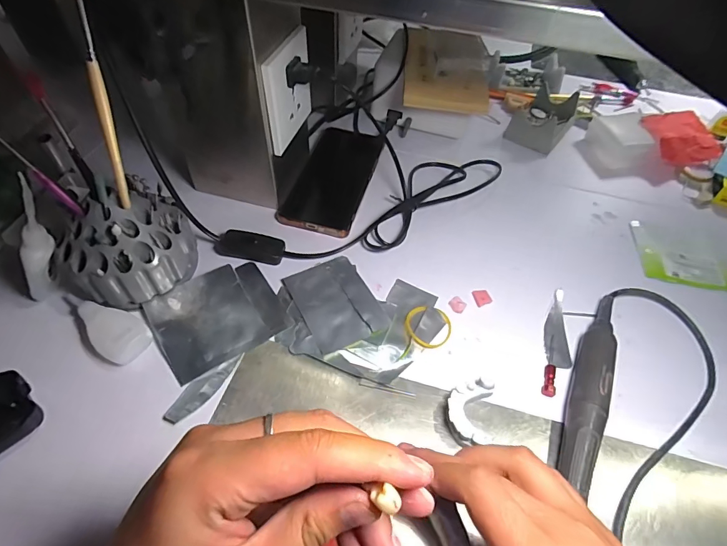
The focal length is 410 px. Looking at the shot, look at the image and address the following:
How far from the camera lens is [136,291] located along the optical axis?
13.61 inches

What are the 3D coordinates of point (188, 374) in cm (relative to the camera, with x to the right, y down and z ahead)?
(-13.9, 8.0, 32.7)

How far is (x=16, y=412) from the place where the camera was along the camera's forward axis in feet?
0.91

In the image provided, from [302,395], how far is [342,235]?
0.569 feet

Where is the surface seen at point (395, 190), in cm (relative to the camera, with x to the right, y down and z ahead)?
(3.8, -9.6, 48.1)

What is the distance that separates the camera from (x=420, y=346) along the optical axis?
35.1cm

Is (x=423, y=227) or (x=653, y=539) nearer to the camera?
(x=653, y=539)

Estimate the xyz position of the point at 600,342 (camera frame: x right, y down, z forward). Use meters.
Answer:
(0.194, 0.057, 0.338)

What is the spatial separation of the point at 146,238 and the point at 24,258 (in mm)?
95

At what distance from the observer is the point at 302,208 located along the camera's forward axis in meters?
0.50

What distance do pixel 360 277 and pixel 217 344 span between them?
13.9cm

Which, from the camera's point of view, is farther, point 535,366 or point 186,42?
point 535,366

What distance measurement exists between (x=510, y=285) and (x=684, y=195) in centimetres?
19.1

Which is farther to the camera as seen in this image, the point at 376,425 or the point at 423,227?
the point at 423,227

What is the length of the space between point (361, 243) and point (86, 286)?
0.793 feet

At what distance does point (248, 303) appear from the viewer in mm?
368

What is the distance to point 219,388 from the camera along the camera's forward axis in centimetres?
32.3

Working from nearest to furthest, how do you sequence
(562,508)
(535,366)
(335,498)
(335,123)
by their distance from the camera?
(335,498) → (562,508) → (535,366) → (335,123)

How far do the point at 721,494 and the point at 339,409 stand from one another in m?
0.27

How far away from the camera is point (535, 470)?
0.23 meters

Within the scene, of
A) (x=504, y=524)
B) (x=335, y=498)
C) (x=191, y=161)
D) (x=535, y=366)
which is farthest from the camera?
(x=191, y=161)

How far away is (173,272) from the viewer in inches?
14.16

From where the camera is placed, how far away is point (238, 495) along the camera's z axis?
152 millimetres
